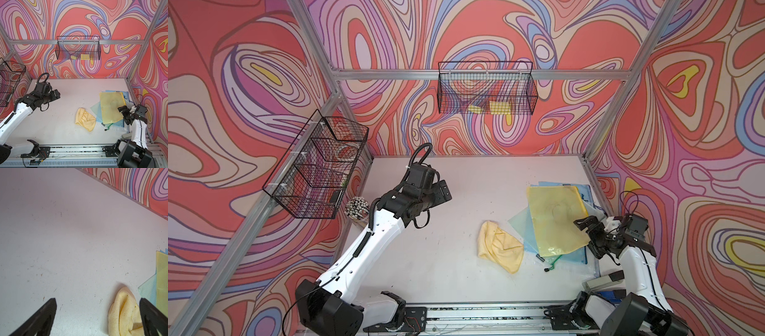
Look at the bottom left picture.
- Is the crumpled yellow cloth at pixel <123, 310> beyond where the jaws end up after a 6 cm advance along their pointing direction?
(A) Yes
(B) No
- (A) Yes
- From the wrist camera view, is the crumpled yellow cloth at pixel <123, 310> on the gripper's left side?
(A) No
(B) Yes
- (A) No
